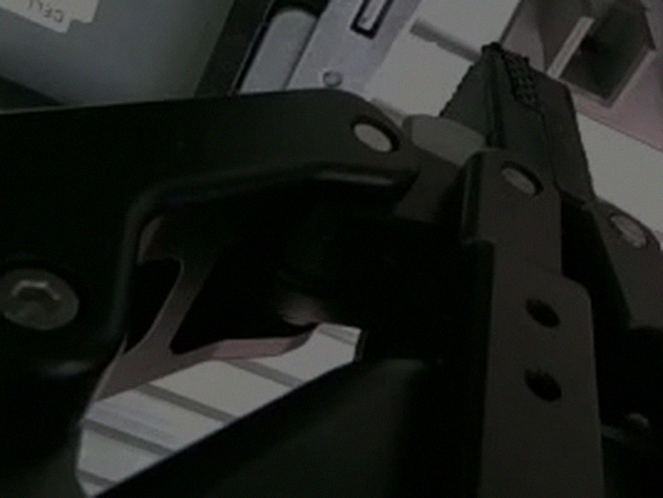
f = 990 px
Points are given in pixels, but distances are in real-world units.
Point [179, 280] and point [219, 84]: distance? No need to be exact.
119 mm.
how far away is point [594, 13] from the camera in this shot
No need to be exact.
344 mm.
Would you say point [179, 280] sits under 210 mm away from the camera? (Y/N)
Y.
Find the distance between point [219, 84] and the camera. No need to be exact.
212 mm.
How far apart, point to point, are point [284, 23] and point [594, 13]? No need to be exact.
181 mm.
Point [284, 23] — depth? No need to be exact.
201 mm.
